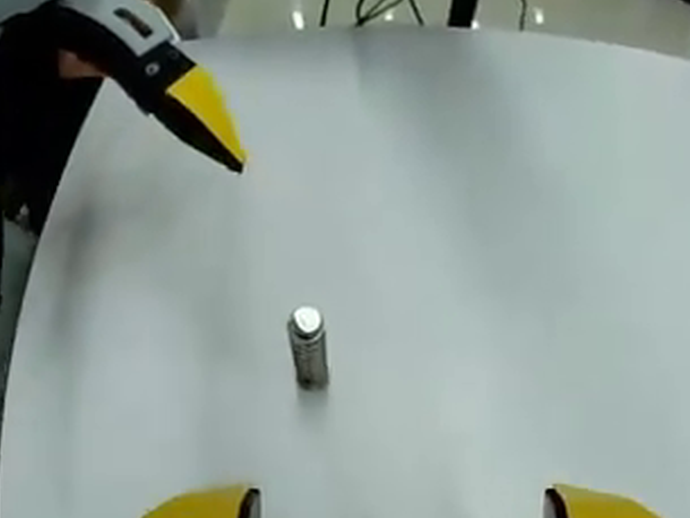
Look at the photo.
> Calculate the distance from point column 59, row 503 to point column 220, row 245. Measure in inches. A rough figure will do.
Measured point to point, point column 59, row 503 and point column 220, row 245 are 7 in apart.
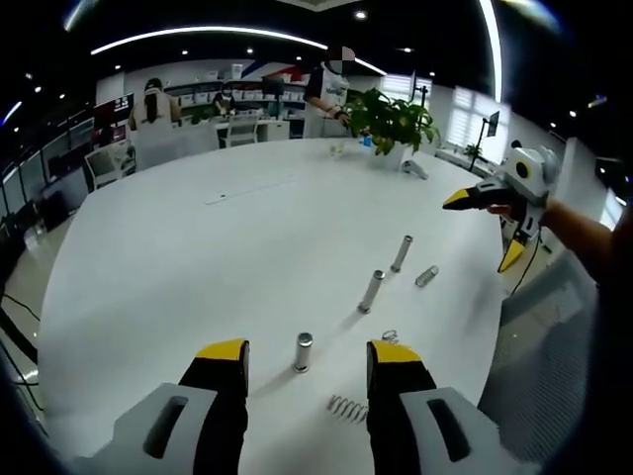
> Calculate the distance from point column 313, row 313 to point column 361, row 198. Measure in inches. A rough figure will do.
Measured point to point, point column 313, row 313 and point column 361, row 198 are 14 in apart.
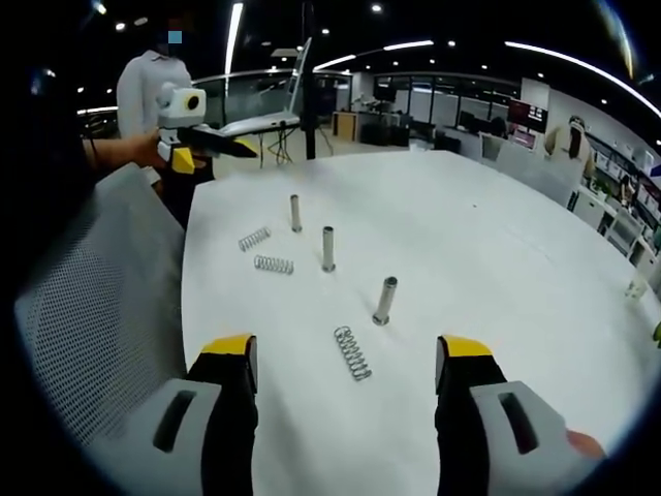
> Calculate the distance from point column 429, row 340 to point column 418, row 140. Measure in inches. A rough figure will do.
Measured point to point, point column 429, row 340 and point column 418, row 140 are 196 in apart.
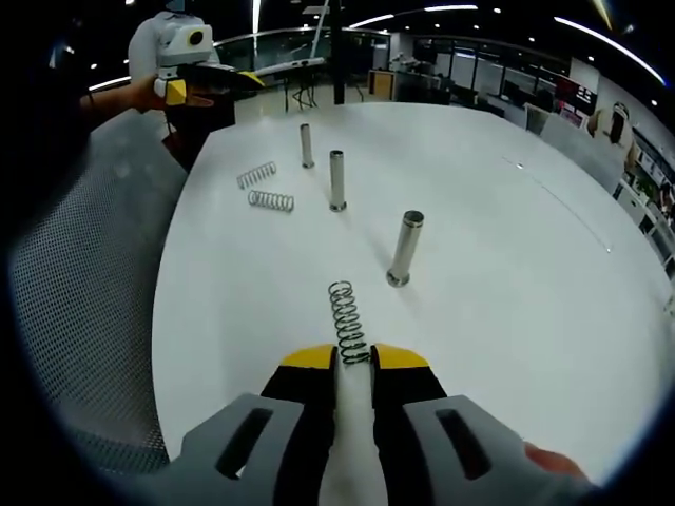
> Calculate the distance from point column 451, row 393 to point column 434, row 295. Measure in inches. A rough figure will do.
Measured point to point, point column 451, row 393 and point column 434, row 295 are 3 in apart.
